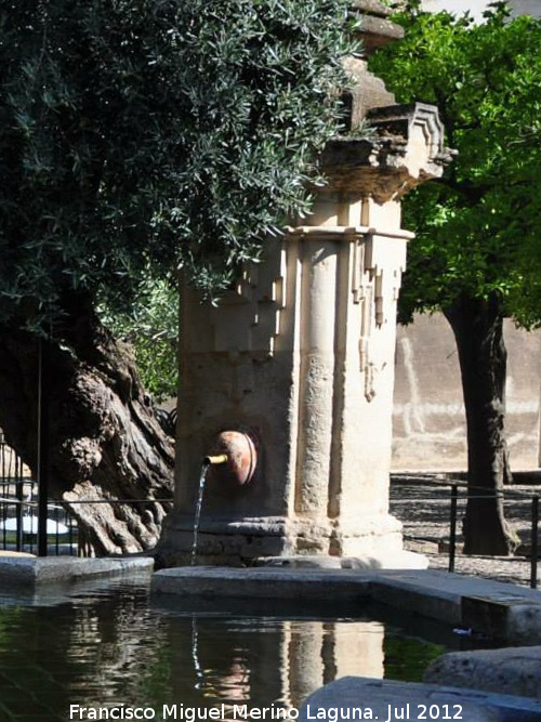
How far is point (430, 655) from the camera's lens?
37.7ft

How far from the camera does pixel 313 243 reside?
1708cm

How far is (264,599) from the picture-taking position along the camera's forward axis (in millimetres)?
13440

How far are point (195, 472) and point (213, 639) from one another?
227 inches

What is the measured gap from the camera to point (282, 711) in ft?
30.2

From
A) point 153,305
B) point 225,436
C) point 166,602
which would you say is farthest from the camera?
point 153,305

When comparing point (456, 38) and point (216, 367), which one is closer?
point (216, 367)

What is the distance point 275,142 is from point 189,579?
12.3 feet

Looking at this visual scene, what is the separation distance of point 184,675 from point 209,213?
6.16 m

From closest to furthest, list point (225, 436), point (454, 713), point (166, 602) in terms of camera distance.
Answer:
point (454, 713)
point (166, 602)
point (225, 436)

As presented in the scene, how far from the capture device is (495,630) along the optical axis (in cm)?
1148

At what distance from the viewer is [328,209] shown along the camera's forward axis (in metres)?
17.2

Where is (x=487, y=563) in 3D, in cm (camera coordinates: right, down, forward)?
(207, 193, 2550)

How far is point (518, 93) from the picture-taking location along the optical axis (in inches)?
1114

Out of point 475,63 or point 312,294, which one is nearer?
point 312,294

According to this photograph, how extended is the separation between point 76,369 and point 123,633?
9103mm

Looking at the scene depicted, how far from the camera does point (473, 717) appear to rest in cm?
785

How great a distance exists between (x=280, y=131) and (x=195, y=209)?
2.49ft

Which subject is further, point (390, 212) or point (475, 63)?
point (475, 63)

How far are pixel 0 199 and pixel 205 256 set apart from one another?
158 centimetres

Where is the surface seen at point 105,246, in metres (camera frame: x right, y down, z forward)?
(-0.98, -0.68, 15.88)

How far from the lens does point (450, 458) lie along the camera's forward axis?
56.6m

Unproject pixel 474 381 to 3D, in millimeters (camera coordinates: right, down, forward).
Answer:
(2487, 251, 32609)
